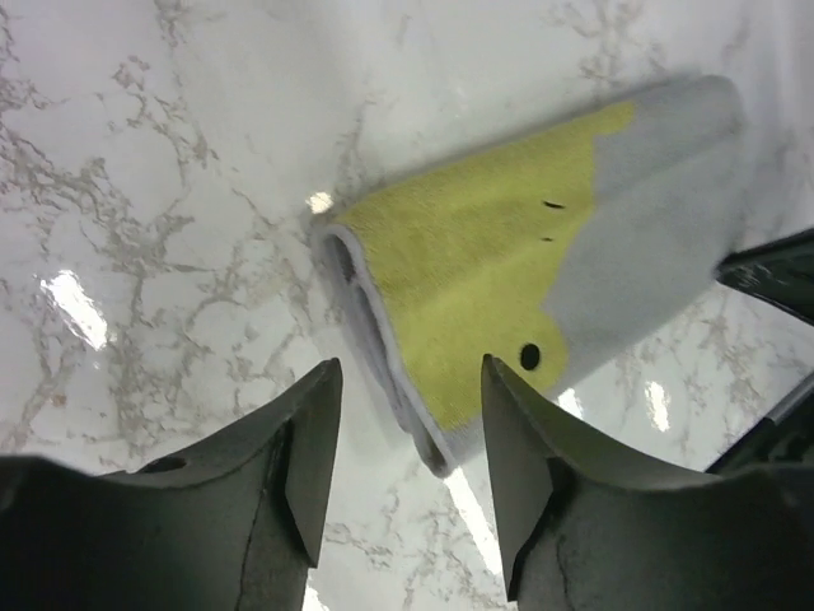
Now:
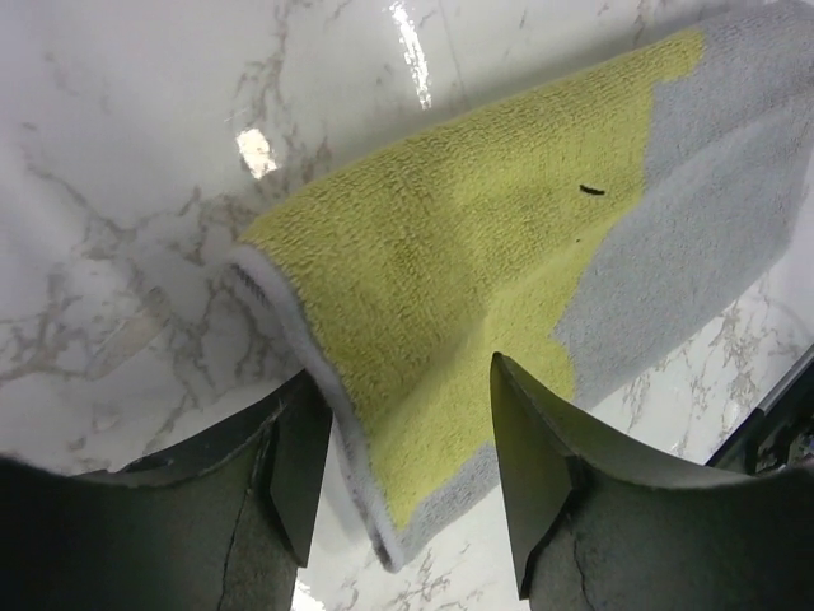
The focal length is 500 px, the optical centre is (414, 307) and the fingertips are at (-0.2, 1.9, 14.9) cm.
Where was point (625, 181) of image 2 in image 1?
[579, 200]
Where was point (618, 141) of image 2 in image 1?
[570, 174]
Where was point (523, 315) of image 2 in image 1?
[513, 290]
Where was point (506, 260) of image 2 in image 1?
[491, 246]
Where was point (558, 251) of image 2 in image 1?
[533, 244]
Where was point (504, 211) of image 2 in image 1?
[487, 216]
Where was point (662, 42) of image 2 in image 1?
[602, 111]
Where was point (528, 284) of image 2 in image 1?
[512, 266]
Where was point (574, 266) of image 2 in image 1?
[550, 258]
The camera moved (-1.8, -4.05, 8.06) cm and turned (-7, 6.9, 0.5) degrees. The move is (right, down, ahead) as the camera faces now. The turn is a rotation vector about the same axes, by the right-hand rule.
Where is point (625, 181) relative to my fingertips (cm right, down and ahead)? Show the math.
Match in image 1: (579, 200)
Lens distortion: small
Corrected for the turn = (579, 200) rotated by (7, -6.9, -0.5) degrees = (518, 137)
Parallax in x = 518 - 625 = -107 px
Pixels from centre = 518 - 414 = 104 px
Depth = (focal length * move right - pixels from centre * move ahead) / parallax = (500 * (-1.8) - 104 * 8.06) / (-107) = (-900 - 838.24) / (-107) = -1738.24 / (-107) = 16.2 cm
Right of the camera = (x - centre x) * depth / focal length = (625 - 414) * 16.2 / 500 = 6.8 cm
Down from the camera = (y - centre y) * depth / focal length = (181 - 307) * 16.2 / 500 = -4.1 cm
From the fingertips = (right, down, depth) - fingertips = (6.8, -4.1, 16.2) - (-0.2, 1.9, 14.9) = (7.0, -6.0, 1.3) cm
Would the fingertips close on that exact spot? no
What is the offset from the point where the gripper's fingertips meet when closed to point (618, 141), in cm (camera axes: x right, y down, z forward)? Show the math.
Match in image 1: (570, 174)
Lens distortion: small
Corrected for the turn = (570, 174) rotated by (7, -6.9, -0.5) degrees = (509, 110)
Parallax in x = 509 - 618 = -109 px
Pixels from centre = 509 - 414 = 95 px
Depth = (focal length * move right - pixels from centre * move ahead) / parallax = (500 * (-1.8) - 95 * 8.06) / (-109) = (-900 - 765.7) / (-109) = -1665.7 / (-109) = 15.3 cm
Right of the camera = (x - centre x) * depth / focal length = (618 - 414) * 15.3 / 500 = 6.2 cm
Down from the camera = (y - centre y) * depth / focal length = (141 - 307) * 15.3 / 500 = -5.1 cm
From the fingertips = (right, down, depth) - fingertips = (6.2, -5.1, 15.3) - (-0.2, 1.9, 14.9) = (6.4, -7.0, 0.4) cm
Would the fingertips close on that exact spot? no
